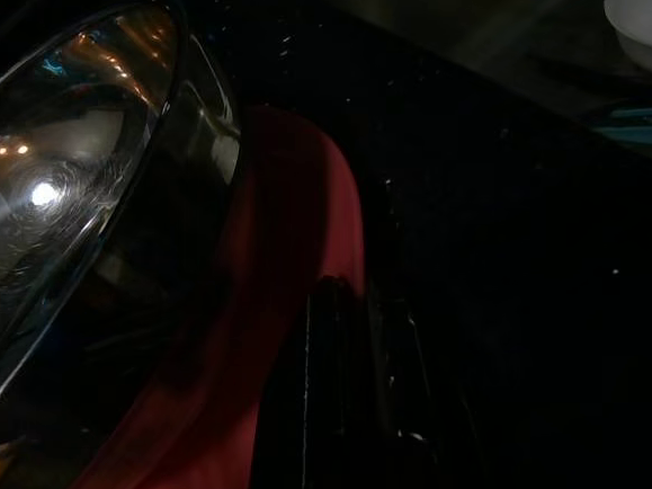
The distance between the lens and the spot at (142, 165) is 8.4 centimeters.
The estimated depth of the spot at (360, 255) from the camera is 11.4 centimeters.
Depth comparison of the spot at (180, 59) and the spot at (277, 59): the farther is the spot at (277, 59).
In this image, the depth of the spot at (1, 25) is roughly 40.8 centimeters.
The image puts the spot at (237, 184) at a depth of 10.5 centimeters.
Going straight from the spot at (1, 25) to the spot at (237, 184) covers 45.0 centimeters.
